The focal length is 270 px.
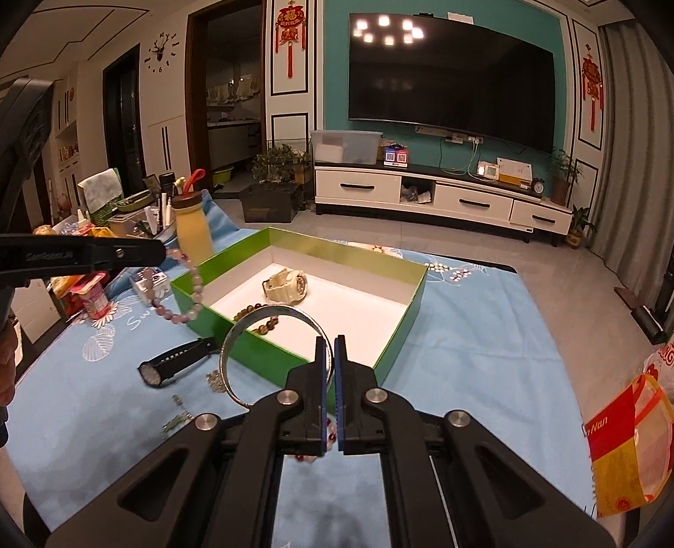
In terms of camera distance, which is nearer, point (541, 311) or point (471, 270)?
point (471, 270)

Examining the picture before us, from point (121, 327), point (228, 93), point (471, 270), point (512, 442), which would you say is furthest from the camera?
point (228, 93)

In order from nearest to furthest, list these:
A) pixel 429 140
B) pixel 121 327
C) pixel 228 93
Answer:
pixel 121 327
pixel 429 140
pixel 228 93

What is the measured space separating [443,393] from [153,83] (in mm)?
3412

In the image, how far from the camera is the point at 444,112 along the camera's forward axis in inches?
62.06

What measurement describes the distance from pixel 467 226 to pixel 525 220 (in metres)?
0.473

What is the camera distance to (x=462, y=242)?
64.76 inches

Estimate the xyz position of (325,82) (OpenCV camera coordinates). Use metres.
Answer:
(-0.084, -1.483, 1.676)

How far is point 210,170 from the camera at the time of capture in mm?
2566

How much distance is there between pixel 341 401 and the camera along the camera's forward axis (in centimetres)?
8.1

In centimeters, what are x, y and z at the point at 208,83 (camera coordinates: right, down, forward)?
(-188.6, -284.2, 286.0)

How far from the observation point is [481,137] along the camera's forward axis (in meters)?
1.624

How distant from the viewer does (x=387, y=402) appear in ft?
0.245

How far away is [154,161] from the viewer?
7.620ft

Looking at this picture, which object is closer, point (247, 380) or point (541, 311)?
point (247, 380)

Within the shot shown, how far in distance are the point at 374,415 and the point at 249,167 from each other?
3.860 meters

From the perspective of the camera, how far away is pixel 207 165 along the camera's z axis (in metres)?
2.495

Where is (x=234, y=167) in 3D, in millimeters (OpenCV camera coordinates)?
(-1382, -1439, 3229)

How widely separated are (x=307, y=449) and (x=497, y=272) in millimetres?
518

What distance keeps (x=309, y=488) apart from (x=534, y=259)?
1.926m

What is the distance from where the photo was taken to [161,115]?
2014mm

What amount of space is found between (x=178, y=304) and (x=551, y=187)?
2501mm

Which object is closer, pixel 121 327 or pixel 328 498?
pixel 328 498
